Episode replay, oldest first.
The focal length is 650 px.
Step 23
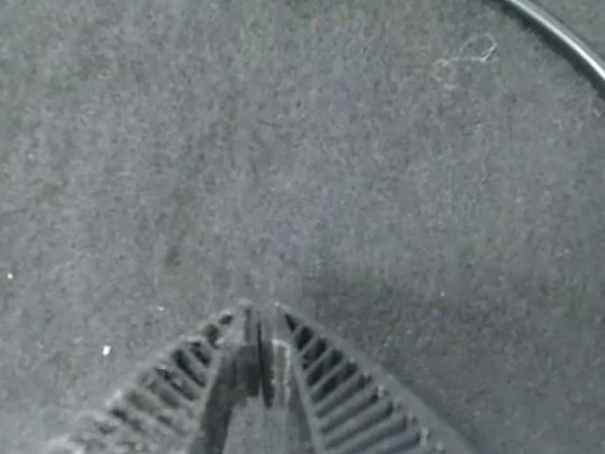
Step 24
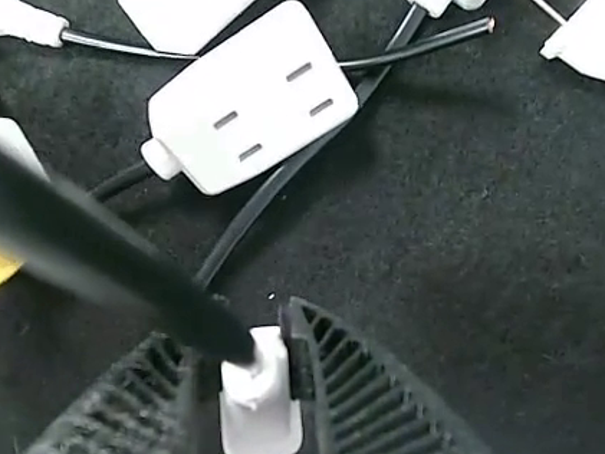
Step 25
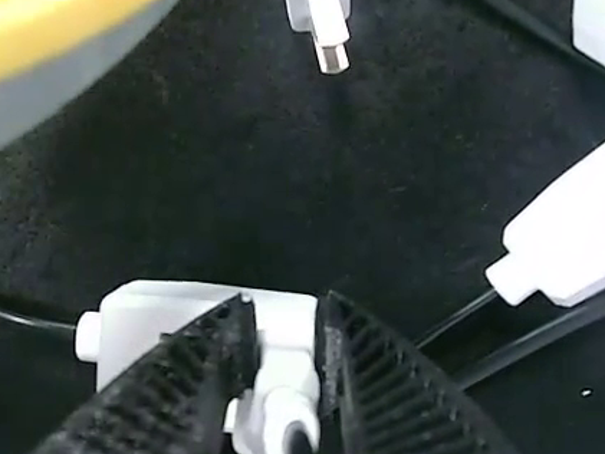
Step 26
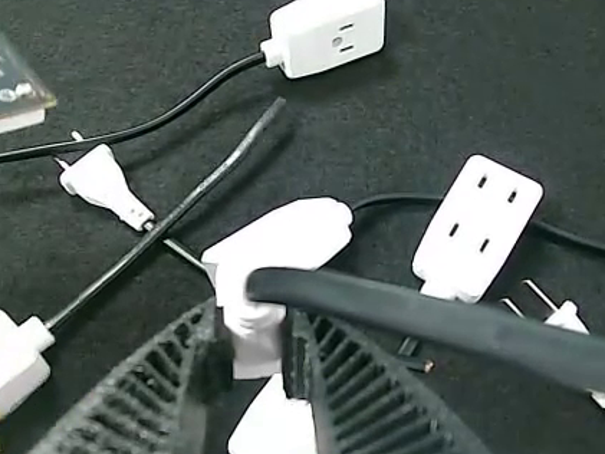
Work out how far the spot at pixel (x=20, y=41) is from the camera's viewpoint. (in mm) Roughly 319 millimetres.
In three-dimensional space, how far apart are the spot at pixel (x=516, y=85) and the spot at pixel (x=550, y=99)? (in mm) 16 millimetres or so.
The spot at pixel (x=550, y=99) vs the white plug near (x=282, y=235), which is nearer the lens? Going with the white plug near (x=282, y=235).
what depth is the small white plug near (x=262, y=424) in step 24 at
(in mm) The small white plug near (x=262, y=424) in step 24 sits about 122 millimetres away.
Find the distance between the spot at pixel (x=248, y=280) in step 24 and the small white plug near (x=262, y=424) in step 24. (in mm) Around 64 millimetres.
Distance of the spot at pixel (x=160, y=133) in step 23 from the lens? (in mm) Somewhere near 141 millimetres.
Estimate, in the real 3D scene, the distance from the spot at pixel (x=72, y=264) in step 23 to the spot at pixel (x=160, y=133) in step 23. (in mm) About 34 millimetres apart.
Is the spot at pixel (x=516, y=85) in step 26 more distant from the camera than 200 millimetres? Yes
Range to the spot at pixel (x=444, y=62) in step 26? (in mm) 298 millimetres from the camera.
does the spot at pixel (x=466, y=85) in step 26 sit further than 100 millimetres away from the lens Yes
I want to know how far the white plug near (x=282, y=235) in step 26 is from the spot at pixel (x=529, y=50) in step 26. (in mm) I'd say 152 millimetres.
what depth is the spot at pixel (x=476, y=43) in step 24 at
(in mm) About 184 millimetres from the camera.
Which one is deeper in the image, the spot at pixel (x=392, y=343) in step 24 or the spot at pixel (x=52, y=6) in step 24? That's the spot at pixel (x=52, y=6) in step 24.
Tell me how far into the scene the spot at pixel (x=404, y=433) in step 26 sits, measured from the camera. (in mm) Depth: 95 millimetres.
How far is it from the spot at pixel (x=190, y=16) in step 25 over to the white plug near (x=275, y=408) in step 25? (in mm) Straight line: 99 millimetres.
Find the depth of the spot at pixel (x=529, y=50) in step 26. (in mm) Depth: 299 millimetres.
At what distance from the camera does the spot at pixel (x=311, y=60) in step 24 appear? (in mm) About 157 millimetres.
